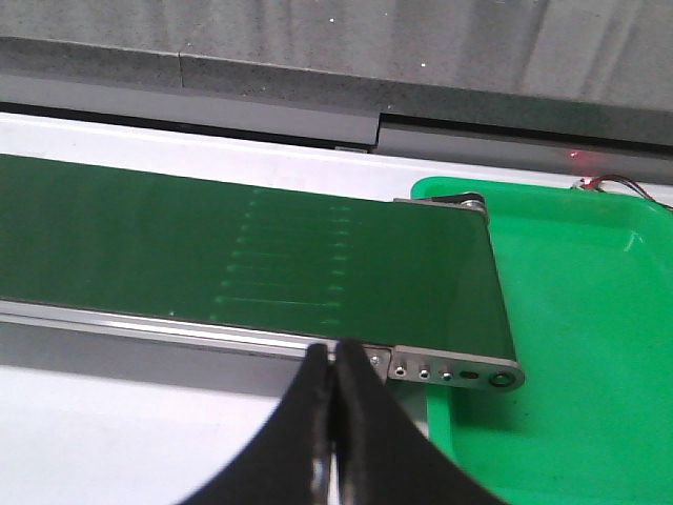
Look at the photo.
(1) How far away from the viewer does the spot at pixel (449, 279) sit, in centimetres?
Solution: About 36.3 centimetres.
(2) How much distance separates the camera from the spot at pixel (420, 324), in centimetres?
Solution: That's 32.9 centimetres.
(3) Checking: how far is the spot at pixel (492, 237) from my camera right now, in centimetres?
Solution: Roughly 50.9 centimetres from the viewpoint.
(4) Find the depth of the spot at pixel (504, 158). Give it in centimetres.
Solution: About 59.9 centimetres.
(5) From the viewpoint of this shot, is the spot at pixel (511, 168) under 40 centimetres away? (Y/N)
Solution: N
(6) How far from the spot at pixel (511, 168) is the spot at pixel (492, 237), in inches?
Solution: I get 5.3 inches.
